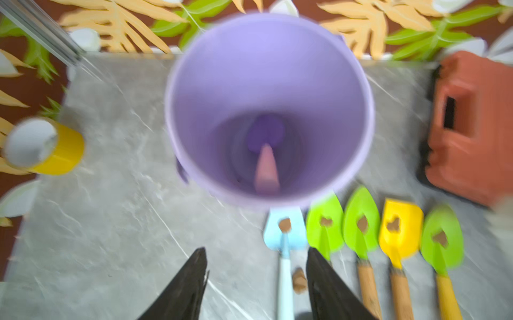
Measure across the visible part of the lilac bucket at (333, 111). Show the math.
Physical span ≈ 20.3 cm
Opposite edges: (164, 110), (374, 110)
Span in pixels = 374 - 164 = 210 px
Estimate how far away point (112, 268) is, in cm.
29.6
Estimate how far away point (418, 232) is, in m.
0.30
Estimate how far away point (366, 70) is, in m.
0.41
